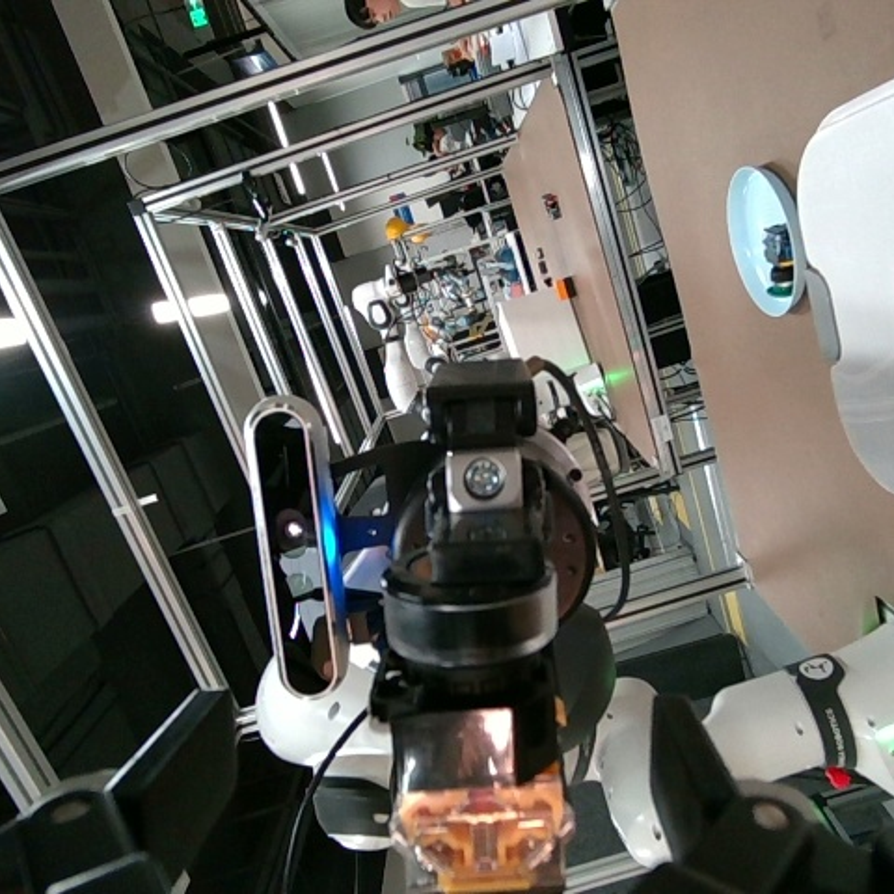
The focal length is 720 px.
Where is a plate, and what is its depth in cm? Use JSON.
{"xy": [762, 205], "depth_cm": 84.6}
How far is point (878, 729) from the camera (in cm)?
76.0
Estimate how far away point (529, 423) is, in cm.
30.4
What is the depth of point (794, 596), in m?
1.241
